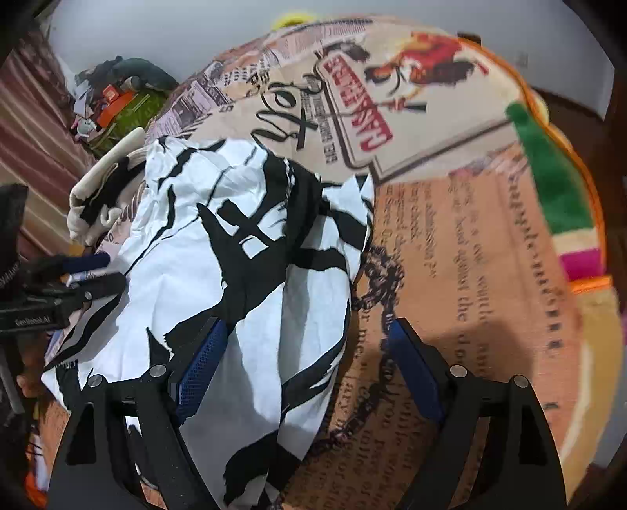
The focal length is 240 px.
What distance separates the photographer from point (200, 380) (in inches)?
3.13

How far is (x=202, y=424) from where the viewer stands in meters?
0.088

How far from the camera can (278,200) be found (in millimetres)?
146

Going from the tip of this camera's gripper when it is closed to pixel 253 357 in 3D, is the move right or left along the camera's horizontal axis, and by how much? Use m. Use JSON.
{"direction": "left", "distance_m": 0.026}

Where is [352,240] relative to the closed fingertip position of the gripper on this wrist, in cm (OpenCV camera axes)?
(3.1, -5.0, 3.7)

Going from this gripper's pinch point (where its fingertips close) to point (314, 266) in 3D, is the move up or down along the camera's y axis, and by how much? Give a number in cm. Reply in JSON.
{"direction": "up", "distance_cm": 3.3}

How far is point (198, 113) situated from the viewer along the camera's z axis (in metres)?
0.463

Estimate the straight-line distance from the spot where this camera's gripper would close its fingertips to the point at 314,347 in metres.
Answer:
0.014

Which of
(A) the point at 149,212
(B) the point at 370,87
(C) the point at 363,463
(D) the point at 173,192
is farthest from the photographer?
(B) the point at 370,87

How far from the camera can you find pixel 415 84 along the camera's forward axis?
211 millimetres

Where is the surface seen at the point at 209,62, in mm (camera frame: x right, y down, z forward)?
(-273, -558, 472)

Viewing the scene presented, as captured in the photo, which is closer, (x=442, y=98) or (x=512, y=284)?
(x=512, y=284)

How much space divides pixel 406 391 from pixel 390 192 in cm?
15.0

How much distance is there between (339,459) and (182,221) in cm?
20.3

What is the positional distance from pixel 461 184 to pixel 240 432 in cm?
21.4

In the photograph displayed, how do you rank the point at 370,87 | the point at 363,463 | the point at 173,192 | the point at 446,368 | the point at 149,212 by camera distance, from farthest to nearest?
1. the point at 370,87
2. the point at 149,212
3. the point at 173,192
4. the point at 363,463
5. the point at 446,368

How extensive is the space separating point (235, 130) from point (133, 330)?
24.8 cm

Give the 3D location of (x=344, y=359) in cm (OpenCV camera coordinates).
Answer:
(2.2, 5.7, 13.0)

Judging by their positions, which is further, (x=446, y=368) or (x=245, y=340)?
(x=245, y=340)

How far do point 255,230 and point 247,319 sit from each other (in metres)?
0.053

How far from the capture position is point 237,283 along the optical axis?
0.124 metres

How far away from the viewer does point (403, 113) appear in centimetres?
21.1

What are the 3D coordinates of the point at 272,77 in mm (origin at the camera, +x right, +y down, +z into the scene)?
(-64, -344, 359)

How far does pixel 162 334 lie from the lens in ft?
0.406

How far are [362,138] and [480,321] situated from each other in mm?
217

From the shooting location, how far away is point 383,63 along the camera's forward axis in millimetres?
249

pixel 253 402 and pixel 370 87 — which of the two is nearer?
pixel 253 402
